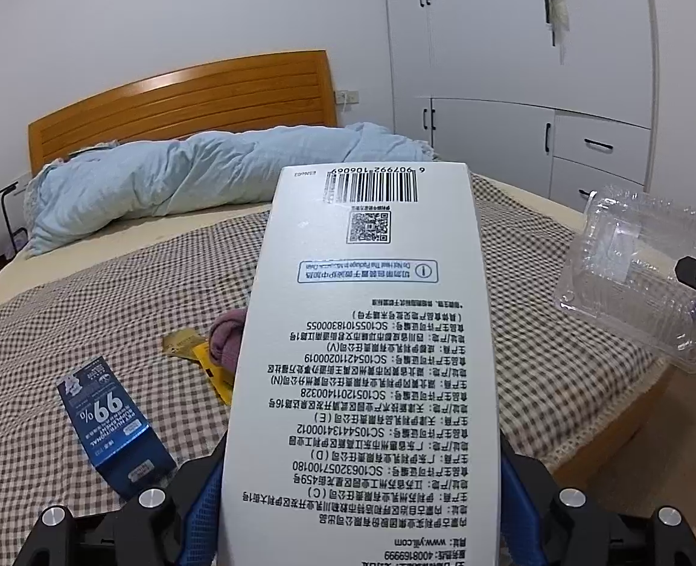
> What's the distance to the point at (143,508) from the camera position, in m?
Its depth is about 0.062 meters.
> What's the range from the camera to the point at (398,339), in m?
Close to 0.096 meters.
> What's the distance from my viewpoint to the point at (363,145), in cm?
The point at (363,145) sits about 109.7 centimeters away.
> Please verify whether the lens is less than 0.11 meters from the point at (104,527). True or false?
true
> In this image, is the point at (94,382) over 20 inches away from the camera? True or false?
false
